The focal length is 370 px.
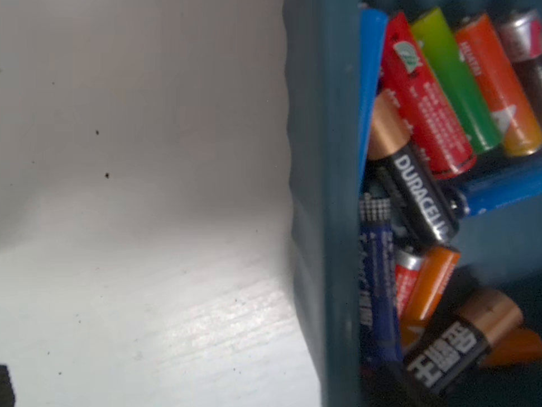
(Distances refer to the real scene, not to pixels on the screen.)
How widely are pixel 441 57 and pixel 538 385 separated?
4.58 inches

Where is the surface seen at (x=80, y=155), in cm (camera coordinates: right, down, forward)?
(-6.1, -1.4, 10.9)

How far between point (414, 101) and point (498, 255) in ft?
0.21

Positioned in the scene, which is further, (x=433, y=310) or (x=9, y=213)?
(x=433, y=310)

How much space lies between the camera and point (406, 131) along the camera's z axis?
0.12m

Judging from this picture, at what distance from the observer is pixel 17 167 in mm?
105

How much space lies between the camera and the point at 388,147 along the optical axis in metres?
0.12

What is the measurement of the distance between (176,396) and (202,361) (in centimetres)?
1.7

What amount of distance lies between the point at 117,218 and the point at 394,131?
88mm

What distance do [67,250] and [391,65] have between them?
0.11 meters

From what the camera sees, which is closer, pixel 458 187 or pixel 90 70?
pixel 90 70

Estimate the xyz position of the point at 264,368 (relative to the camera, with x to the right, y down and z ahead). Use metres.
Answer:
(-0.004, 0.056, 0.146)

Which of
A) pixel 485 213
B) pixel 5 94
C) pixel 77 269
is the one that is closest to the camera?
pixel 5 94

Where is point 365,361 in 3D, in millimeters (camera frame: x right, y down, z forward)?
(26, 43, 123)

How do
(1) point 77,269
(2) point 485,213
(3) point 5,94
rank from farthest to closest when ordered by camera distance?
(2) point 485,213 > (1) point 77,269 > (3) point 5,94

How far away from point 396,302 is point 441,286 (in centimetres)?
1.8

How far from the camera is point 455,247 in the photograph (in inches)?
5.69

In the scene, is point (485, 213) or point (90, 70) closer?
point (90, 70)

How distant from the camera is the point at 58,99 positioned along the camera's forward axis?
10.2cm

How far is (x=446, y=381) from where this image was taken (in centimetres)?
14.2

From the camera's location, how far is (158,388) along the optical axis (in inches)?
5.48

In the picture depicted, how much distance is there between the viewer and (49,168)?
4.24 inches

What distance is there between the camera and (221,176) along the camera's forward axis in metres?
0.12
